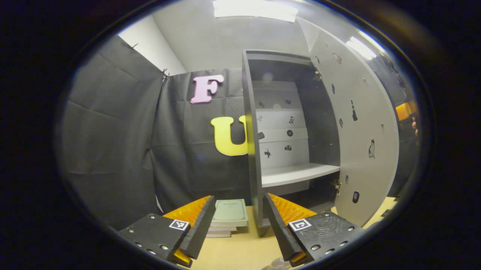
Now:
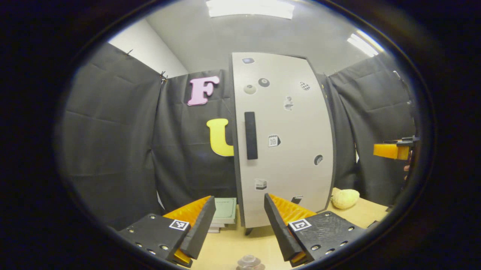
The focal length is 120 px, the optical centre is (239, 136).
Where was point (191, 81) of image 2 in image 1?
[195, 78]
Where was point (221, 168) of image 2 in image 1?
[225, 169]
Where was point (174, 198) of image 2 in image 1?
[174, 202]
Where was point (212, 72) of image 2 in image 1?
[216, 71]
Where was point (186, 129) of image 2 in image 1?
[188, 128]
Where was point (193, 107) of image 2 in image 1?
[196, 105]
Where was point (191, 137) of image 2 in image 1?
[194, 135]
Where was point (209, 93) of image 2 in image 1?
[213, 91]
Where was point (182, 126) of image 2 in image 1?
[184, 124]
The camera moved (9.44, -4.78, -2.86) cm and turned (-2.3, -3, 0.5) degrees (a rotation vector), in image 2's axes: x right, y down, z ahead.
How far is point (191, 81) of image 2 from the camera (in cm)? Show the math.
In image 1: (195, 78)
Lens distortion: too large to triangulate
Estimated depth ≈ 109.1 cm
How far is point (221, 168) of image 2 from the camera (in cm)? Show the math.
In image 1: (225, 169)
Lens distortion: too large to triangulate
Estimated depth ≈ 91.6 cm
